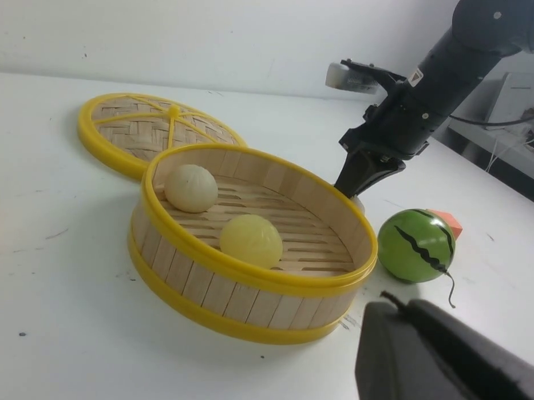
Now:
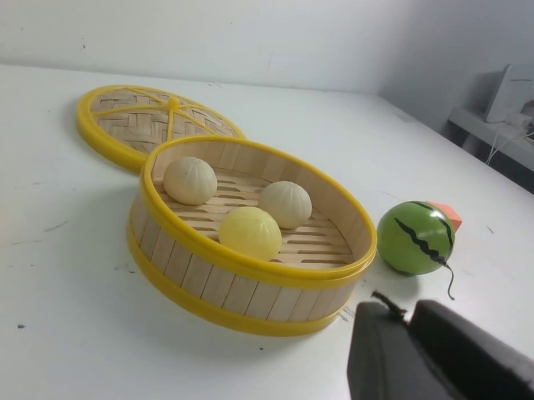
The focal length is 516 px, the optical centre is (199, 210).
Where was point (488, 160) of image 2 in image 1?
[488, 167]
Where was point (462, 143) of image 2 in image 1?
[462, 151]
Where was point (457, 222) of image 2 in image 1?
[458, 230]
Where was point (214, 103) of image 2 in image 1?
[215, 111]
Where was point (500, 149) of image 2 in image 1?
[500, 156]
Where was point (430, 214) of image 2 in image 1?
[430, 222]
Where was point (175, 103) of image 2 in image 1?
[177, 111]
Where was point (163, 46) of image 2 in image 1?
[164, 54]
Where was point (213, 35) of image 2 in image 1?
[214, 44]
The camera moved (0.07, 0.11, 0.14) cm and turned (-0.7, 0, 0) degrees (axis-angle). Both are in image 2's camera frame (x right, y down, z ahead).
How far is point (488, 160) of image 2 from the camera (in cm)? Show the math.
Same point in image 1: (488, 167)
Lens distortion: small
Corrected for the turn = (488, 167) rotated by (0.7, 0, 0) degrees = (488, 161)
Parallax in y = 161 - 160 = 1 px, too small to triangulate
Estimated depth: about 129.2 cm
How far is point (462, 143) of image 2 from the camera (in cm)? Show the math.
Same point in image 1: (462, 151)
Lens distortion: small
Corrected for the turn = (462, 151) rotated by (0.7, 0, 0) degrees = (462, 145)
Parallax in y = 145 - 143 = 2 px, too small to triangulate
Estimated depth: about 135.9 cm
